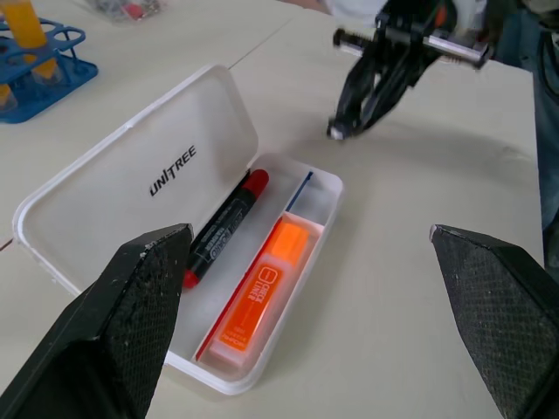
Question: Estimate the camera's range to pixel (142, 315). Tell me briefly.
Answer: Pixel (142, 315) has a depth from the camera of 6.8 cm.

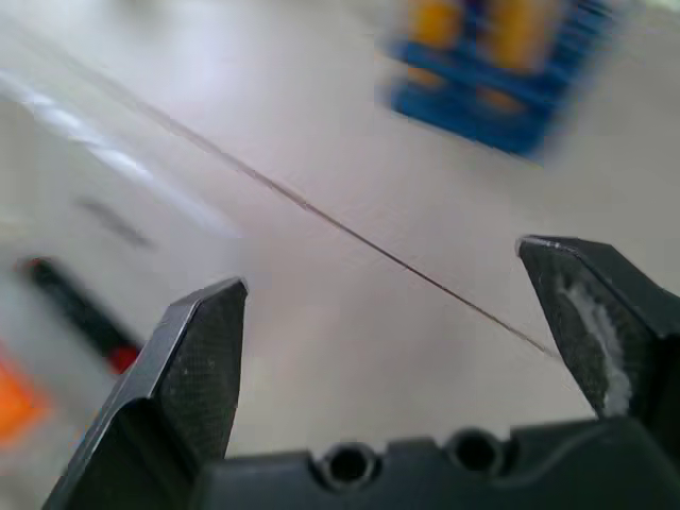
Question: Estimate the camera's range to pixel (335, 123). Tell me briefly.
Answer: Pixel (335, 123) has a depth from the camera of 31.7 cm.

